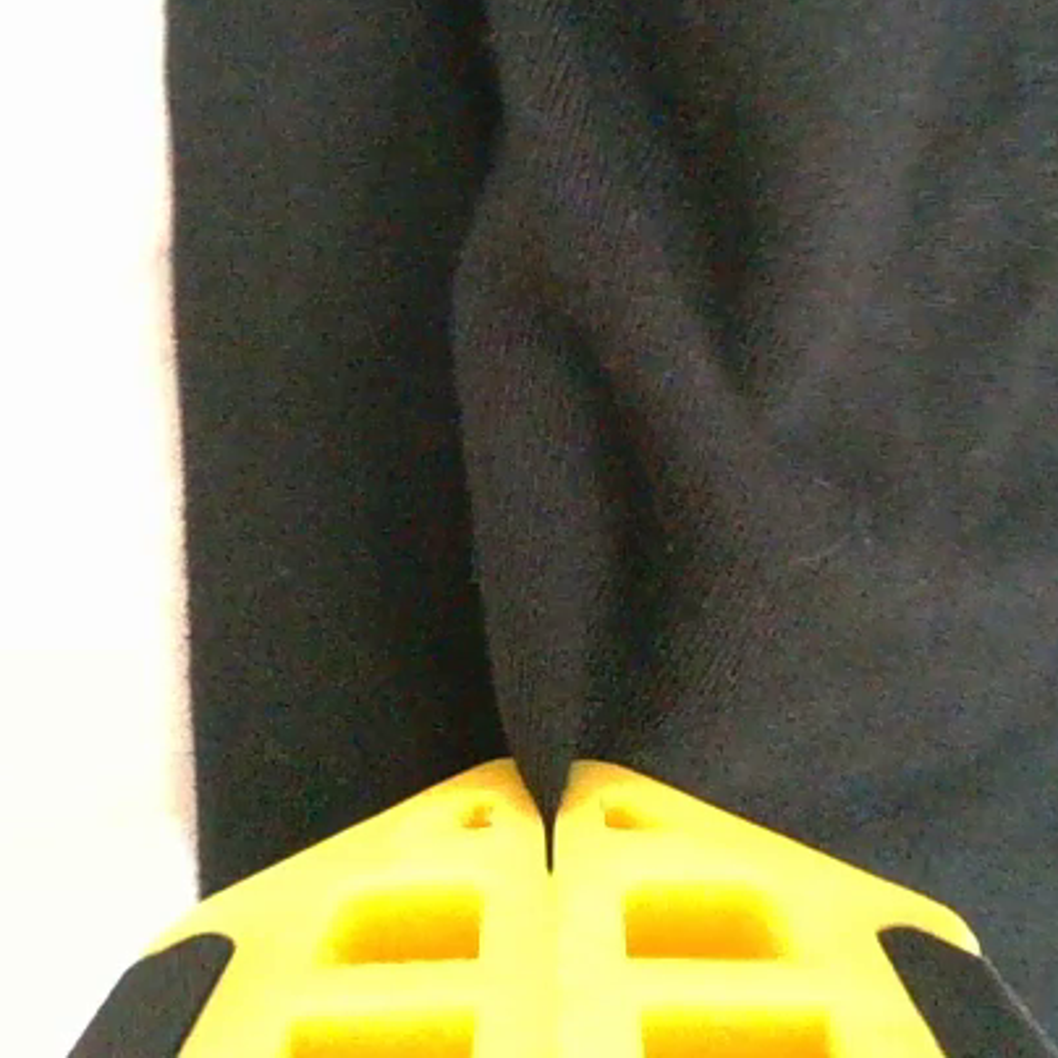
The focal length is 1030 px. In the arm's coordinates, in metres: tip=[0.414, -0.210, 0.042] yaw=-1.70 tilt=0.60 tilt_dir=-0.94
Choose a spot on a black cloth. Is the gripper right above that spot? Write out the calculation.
Black cloth: at (786, 271)
Spot straight below the gripper: (471, 753)
Offset right in the image ≈ 0.030 m
Offset up in the image ≈ 0.051 m
Image right, in the arm's axes = (cos(yaw), sin(yaw)) = (cos(-1.70), sin(-1.70)) = (-0.129, -0.992)
Image up, in the arm's axes = (-sin(yaw), cos(yaw)) = (0.992, -0.129)
Move = offset right × image right + offset up × image up = 0.030 × (-0.129, -0.992) + 0.051 × (0.992, -0.129) = (0.047, -0.036) m
New position = tip + move = (0.414, -0.210) + (0.047, -0.036) = (0.461, -0.246) m
Length of the move = √(0.047² + (-0.036)²) = 0.059 m
Lined up (within 0.02 m)? 0.059 ≥ 0.02, so no
